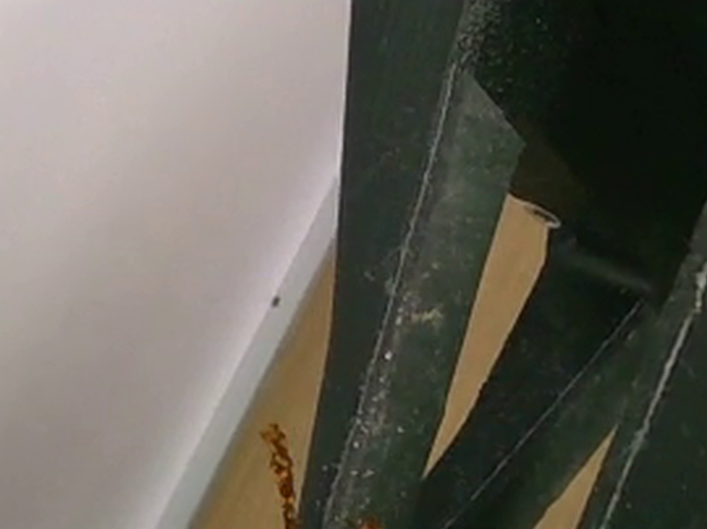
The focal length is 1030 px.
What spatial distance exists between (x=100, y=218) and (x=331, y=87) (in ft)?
0.73

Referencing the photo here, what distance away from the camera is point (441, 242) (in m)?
0.10

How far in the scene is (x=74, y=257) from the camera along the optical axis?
0.52 metres

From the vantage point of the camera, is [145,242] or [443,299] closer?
[443,299]

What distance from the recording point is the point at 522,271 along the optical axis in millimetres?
579

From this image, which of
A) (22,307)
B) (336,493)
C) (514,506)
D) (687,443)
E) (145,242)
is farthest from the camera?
(145,242)

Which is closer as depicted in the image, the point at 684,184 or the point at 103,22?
the point at 684,184

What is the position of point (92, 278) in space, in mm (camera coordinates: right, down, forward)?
(-136, 7, 531)

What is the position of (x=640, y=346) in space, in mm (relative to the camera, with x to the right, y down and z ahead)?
(34, 10, 125)

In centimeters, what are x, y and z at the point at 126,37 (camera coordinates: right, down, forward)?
(-11.8, -11.7, 52.9)

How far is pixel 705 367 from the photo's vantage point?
7.6cm

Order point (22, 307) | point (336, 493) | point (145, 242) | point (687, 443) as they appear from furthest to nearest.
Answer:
point (145, 242)
point (22, 307)
point (336, 493)
point (687, 443)

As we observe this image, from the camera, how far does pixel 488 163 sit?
0.10 metres

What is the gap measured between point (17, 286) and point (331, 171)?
272 millimetres

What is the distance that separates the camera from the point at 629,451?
0.08m

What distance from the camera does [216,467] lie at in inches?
23.19

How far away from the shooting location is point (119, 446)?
56.5cm

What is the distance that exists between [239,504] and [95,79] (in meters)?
0.24

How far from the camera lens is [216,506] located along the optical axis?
568 mm

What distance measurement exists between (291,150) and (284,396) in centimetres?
16.6

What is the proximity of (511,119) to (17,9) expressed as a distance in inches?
16.47

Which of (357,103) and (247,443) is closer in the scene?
(357,103)
